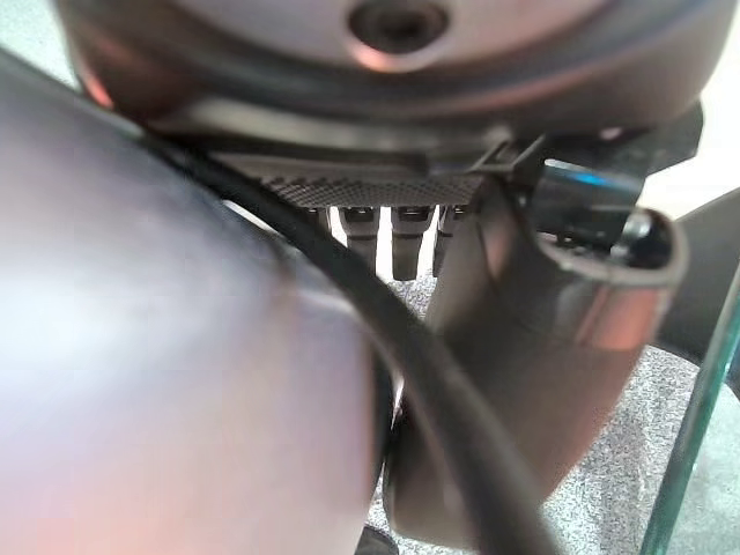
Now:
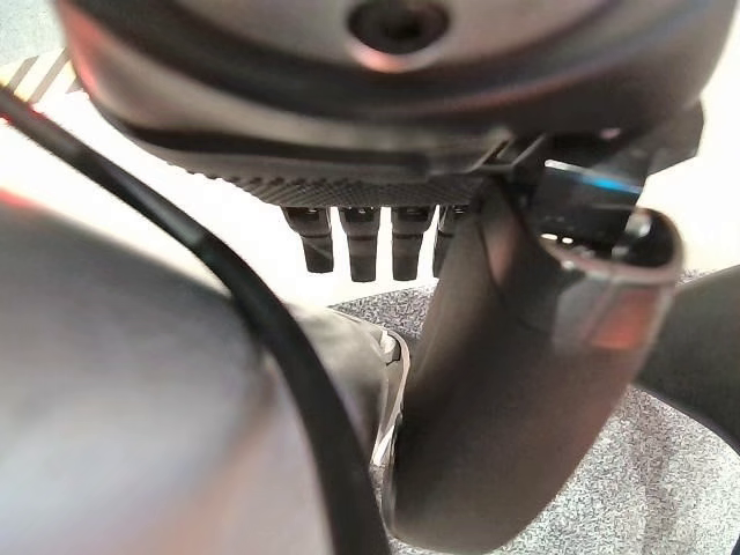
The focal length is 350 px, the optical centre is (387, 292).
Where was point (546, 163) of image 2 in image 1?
on the gripper
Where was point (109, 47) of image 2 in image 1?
on the gripper
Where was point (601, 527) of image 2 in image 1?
[615, 472]
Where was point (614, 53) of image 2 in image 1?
on the gripper
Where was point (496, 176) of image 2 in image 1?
on the gripper
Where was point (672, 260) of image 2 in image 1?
on the gripper
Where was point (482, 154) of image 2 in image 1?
on the gripper
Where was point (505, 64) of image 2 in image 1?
on the gripper
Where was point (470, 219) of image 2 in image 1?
on the gripper
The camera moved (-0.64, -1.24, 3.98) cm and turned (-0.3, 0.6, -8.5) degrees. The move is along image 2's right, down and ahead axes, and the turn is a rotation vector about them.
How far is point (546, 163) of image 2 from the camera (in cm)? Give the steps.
Same point in image 1: it moves with the camera, so can't triangulate
Depth by eye ≈ 5.6 cm
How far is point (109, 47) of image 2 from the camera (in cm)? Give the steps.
Same point in image 1: it moves with the camera, so can't triangulate
Depth by eye ≈ 4.5 cm
